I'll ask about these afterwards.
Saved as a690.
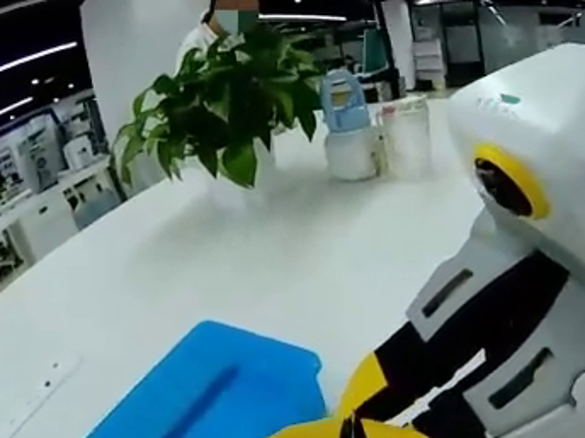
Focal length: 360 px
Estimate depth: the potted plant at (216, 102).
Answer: 19.1 inches
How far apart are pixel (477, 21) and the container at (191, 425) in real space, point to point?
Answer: 232.0 inches
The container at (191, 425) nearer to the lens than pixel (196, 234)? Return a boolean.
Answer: true
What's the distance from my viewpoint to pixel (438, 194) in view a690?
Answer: 20.7 inches
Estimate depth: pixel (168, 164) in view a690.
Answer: 24.4 inches
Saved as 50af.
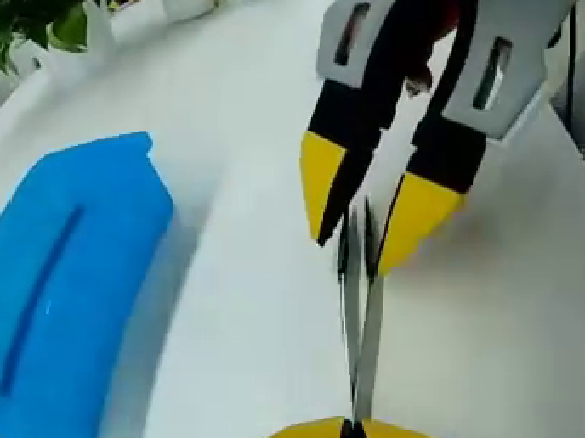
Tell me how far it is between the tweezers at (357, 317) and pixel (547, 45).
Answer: 5.2 inches
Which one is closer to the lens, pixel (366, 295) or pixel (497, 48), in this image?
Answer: pixel (497, 48)
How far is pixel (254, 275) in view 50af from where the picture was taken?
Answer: 7.0 inches
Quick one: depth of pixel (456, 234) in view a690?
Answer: 16.2 inches
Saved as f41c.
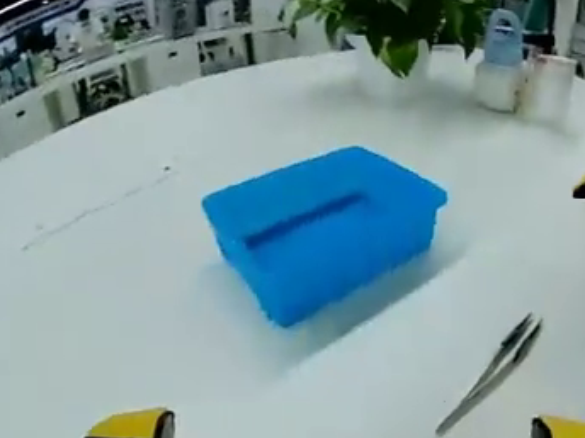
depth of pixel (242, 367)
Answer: 9.2 inches
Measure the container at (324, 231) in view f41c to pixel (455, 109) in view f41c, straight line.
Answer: 17.8 inches
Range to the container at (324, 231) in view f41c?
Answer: 13.3 inches
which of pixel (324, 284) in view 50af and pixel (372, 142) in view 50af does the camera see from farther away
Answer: pixel (324, 284) in view 50af
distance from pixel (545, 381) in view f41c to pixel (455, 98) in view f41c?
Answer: 24.9 inches
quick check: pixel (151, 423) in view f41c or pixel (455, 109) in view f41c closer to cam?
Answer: pixel (151, 423) in view f41c
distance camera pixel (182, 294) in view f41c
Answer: 11.7 inches
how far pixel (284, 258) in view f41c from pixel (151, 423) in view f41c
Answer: 9.0 inches
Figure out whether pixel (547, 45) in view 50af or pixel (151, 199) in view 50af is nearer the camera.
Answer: pixel (547, 45) in view 50af
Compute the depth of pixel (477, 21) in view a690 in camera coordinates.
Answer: 170.1 inches
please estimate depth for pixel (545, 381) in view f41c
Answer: 7.2 inches
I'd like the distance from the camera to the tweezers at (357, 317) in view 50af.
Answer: 5.9 inches
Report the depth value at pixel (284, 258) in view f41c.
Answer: 12.3 inches
